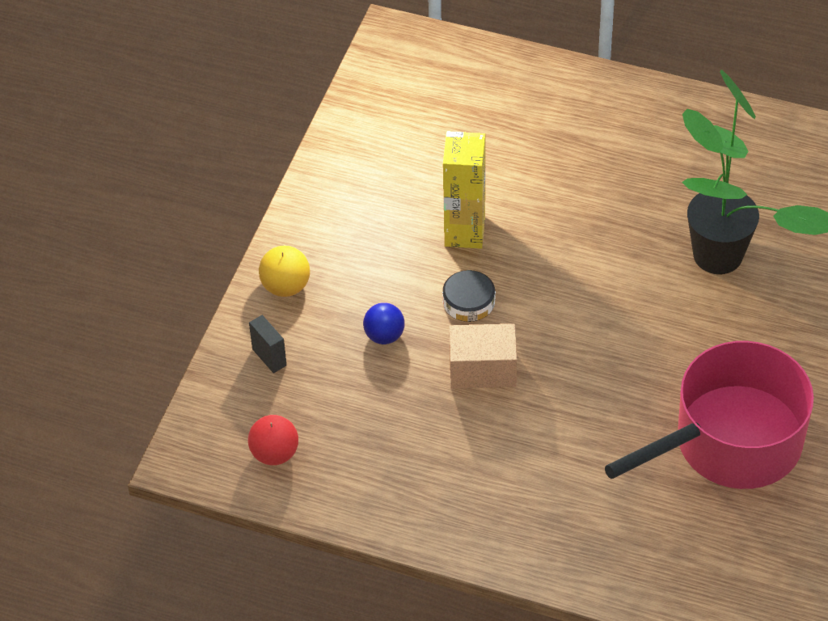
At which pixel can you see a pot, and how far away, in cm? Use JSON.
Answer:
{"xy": [737, 416], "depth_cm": 367.4}

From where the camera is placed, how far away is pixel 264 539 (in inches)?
180.30

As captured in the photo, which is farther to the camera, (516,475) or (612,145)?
(612,145)

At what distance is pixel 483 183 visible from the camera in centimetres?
382.2

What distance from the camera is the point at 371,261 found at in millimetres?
3886

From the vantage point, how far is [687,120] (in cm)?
366.1

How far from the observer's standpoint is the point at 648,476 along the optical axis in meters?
3.62

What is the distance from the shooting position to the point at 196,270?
4.99 meters

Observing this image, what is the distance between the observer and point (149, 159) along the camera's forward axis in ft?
17.02

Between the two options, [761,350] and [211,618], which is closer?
[761,350]

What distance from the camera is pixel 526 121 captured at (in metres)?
4.07

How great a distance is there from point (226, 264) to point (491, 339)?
1.42 metres

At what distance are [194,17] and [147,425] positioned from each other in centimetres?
115.0

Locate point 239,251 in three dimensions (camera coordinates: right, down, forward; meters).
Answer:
(-0.371, -0.127, 5.024)

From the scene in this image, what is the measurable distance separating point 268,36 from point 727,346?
6.809 feet

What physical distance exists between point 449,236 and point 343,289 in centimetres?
19.7

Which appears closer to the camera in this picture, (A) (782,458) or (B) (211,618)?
(A) (782,458)

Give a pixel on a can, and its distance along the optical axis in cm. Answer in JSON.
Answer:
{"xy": [468, 296], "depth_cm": 379.2}

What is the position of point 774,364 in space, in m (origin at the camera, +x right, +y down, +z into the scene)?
(0.557, 0.083, 3.642)
